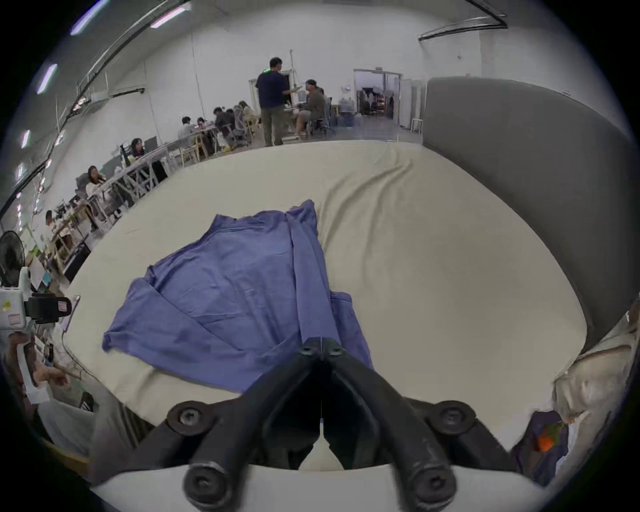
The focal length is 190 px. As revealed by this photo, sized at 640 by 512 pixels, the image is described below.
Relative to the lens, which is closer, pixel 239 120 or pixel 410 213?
pixel 410 213

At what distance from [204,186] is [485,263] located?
3.449ft

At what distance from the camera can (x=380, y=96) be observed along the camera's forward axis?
16.990 feet

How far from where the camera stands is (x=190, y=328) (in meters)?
0.248

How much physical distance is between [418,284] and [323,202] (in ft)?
1.073

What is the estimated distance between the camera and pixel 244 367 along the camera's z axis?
0.520 feet

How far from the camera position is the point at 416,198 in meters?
0.500

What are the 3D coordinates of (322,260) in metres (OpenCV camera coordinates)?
(0.004, 0.008, 0.328)

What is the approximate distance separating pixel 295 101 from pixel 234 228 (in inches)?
265.17

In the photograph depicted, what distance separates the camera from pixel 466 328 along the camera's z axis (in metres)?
0.222

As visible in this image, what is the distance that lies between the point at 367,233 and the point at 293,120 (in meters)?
4.281

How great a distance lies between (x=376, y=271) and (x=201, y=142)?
547.5 centimetres

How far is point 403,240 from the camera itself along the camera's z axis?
14.78 inches

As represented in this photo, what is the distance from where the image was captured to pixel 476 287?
271mm

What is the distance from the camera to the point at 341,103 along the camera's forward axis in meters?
4.732

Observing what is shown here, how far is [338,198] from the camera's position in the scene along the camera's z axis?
0.514 m

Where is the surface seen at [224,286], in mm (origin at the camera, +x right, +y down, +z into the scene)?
(-173, 54, 313)

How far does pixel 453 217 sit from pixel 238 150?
15.603ft

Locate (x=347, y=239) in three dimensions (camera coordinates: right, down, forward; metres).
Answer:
(0.057, -0.035, 0.387)

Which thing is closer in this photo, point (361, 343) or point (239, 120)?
point (361, 343)

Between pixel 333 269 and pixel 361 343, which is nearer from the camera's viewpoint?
pixel 361 343

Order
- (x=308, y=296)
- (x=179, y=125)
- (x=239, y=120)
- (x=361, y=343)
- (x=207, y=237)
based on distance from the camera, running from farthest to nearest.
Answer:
1. (x=179, y=125)
2. (x=239, y=120)
3. (x=207, y=237)
4. (x=308, y=296)
5. (x=361, y=343)

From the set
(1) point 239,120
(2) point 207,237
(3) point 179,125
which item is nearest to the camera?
(2) point 207,237
